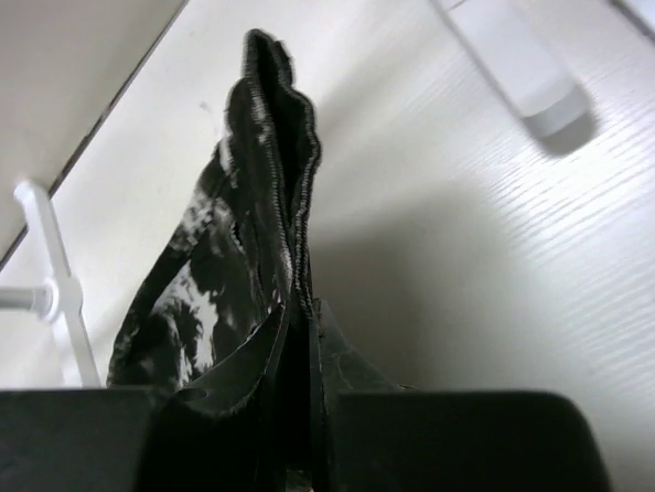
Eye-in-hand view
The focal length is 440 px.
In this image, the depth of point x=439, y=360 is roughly 25.6cm.
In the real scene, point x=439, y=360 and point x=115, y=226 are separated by 38.8cm, point to point.
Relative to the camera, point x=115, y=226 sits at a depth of 48.1cm.
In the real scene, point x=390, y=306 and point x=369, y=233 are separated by 5.0cm, point to point.
